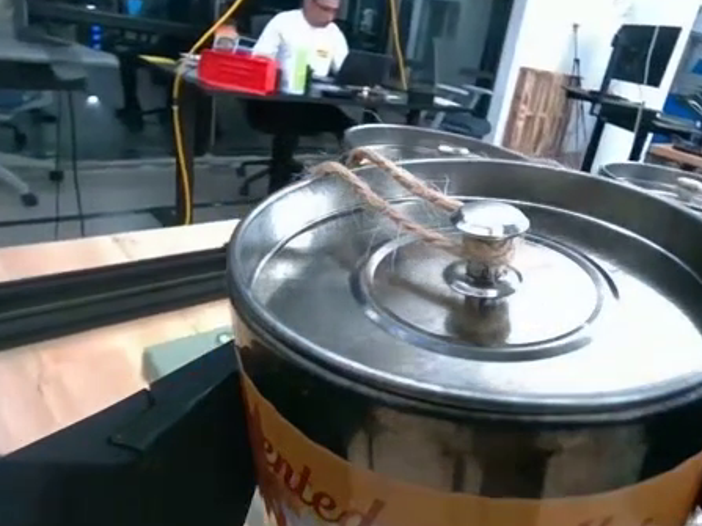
Q1. Need depth of the tin @ [482, 401] from the camera. Measure in inches.
A1. 2.2 inches

